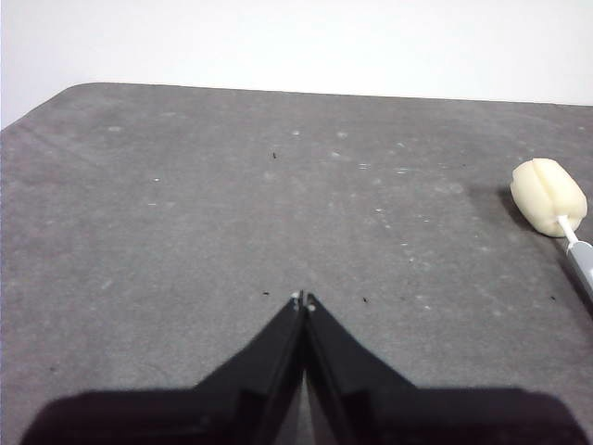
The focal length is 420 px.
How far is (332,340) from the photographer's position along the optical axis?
0.10 meters

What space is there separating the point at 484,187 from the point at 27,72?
723 millimetres

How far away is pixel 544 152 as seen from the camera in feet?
1.85

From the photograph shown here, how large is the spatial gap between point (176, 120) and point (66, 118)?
0.14m

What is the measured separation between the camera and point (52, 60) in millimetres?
685

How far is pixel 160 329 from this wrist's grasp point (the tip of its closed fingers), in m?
0.17

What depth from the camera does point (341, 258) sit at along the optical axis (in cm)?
34.3

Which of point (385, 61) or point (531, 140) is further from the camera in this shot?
point (385, 61)

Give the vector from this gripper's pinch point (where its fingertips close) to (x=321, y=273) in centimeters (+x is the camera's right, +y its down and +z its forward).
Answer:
(1.4, 1.2, 19.2)

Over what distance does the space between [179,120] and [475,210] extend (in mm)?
398

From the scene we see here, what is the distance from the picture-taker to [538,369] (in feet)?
0.85

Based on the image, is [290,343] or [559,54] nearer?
[290,343]

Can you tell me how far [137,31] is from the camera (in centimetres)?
66.8

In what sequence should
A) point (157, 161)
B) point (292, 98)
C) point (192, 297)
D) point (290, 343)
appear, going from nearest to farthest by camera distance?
1. point (290, 343)
2. point (192, 297)
3. point (157, 161)
4. point (292, 98)

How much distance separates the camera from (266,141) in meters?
0.54

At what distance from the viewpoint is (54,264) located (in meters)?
0.32

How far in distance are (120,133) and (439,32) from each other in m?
0.51

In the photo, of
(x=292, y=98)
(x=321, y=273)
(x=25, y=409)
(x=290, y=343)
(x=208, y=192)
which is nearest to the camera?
(x=290, y=343)

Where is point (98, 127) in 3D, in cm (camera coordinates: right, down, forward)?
(-26.3, -12.3, 54.3)

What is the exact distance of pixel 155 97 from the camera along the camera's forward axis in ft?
2.15

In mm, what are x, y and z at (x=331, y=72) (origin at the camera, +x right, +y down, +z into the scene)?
(47, -254, 712)

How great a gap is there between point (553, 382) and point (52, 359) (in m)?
0.30

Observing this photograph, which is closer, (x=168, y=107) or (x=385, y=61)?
(x=168, y=107)

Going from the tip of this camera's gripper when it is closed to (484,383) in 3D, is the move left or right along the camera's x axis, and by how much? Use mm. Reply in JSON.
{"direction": "right", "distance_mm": 107}

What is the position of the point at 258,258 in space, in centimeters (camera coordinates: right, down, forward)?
(-3.6, 2.8, 33.6)

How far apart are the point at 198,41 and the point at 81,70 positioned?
0.20m

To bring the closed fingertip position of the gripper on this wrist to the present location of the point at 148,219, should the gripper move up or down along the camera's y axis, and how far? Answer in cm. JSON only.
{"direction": "up", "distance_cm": 3.0}
